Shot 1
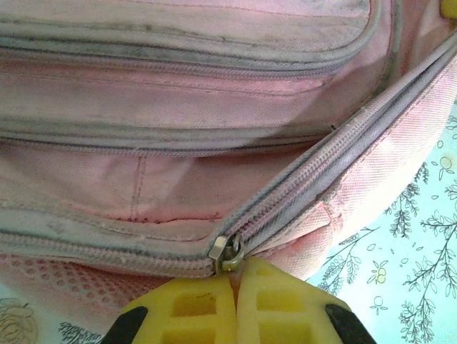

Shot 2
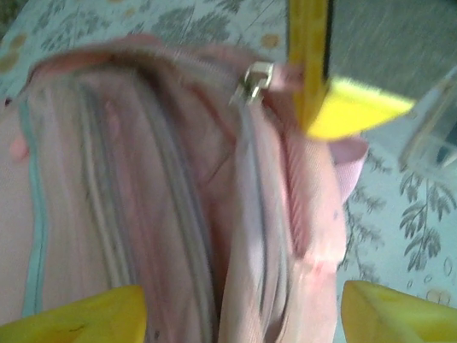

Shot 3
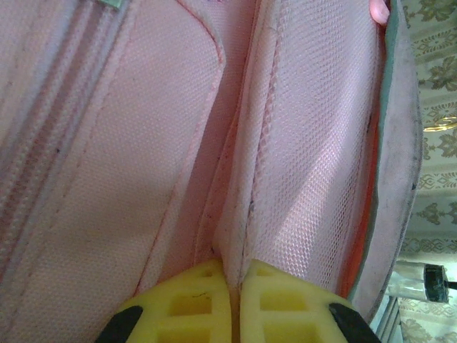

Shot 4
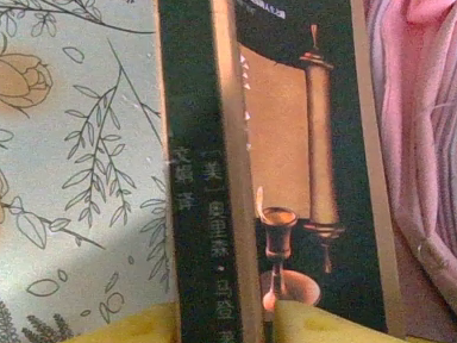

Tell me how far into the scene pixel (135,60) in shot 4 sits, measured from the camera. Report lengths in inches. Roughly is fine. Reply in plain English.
The estimated depth of pixel (135,60) in shot 4 from the camera is 6 inches.
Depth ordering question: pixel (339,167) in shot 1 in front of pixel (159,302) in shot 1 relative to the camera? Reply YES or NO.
NO
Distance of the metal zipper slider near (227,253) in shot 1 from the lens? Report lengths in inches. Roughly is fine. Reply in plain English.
From the lens, the metal zipper slider near (227,253) in shot 1 is about 3 inches away.
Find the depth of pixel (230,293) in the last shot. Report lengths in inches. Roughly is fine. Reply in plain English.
The camera depth at pixel (230,293) in the last shot is 3 inches.
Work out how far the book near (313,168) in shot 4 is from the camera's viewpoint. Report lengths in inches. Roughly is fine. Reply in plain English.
The distance between the camera and the book near (313,168) in shot 4 comes out to 7 inches.
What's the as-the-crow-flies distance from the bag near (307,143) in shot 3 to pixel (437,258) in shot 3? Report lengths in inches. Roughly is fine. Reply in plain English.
A straight line from the bag near (307,143) in shot 3 to pixel (437,258) in shot 3 would be 26 inches long.
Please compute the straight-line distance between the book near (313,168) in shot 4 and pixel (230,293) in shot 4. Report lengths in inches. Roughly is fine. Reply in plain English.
The straight-line distance between the book near (313,168) in shot 4 and pixel (230,293) in shot 4 is 4 inches.
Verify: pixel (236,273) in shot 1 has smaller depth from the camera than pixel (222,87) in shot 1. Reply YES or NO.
YES
